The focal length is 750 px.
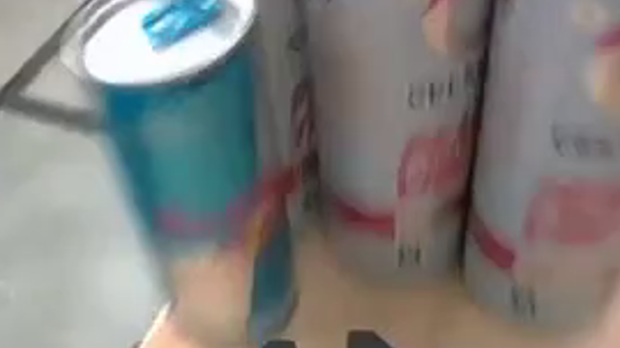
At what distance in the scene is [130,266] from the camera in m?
1.570

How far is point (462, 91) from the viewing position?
232 mm

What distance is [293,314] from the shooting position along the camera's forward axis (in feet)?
0.936

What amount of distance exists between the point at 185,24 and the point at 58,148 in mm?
1766

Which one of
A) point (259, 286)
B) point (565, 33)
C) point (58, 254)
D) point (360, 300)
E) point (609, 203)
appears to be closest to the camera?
point (565, 33)

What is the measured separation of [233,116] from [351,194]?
0.257 ft

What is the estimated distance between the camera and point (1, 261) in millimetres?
1608

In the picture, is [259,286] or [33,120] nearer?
[259,286]

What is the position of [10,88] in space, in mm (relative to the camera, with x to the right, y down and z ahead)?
(-840, -240, 2044)

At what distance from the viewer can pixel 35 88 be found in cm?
203.2

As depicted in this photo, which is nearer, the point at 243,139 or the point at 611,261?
the point at 243,139

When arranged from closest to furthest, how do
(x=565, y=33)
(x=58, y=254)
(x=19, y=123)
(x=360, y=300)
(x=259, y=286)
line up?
(x=565, y=33) → (x=259, y=286) → (x=360, y=300) → (x=58, y=254) → (x=19, y=123)

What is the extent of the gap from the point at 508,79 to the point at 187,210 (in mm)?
98

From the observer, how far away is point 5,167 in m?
1.821

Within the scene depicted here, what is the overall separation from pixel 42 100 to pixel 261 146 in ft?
6.325

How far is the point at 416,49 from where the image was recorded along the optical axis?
0.719 feet

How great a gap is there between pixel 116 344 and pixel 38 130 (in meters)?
0.736

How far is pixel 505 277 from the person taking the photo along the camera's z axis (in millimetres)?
266

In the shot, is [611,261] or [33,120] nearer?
[611,261]

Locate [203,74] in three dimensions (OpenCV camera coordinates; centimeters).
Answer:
(-2.7, -2.4, 18.7)

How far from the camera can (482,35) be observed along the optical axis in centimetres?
22.2

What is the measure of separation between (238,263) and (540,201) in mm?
95

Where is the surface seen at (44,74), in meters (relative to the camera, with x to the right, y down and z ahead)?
(-0.749, -0.279, 2.071)
